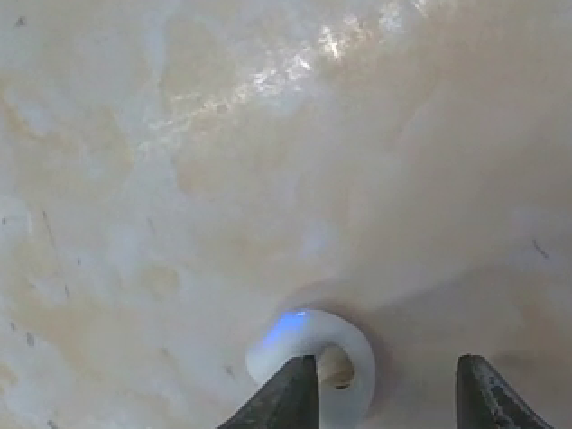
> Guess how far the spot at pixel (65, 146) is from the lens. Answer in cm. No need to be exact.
17 cm
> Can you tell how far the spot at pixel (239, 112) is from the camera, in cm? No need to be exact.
16 cm
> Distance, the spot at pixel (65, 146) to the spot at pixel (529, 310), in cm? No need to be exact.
10 cm
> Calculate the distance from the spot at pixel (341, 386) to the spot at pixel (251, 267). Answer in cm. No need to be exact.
3 cm
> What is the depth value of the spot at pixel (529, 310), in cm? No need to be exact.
14 cm
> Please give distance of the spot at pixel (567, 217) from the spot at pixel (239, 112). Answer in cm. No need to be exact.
7 cm
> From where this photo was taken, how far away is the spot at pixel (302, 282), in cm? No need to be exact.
16 cm
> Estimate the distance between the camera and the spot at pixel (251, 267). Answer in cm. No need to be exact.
16 cm
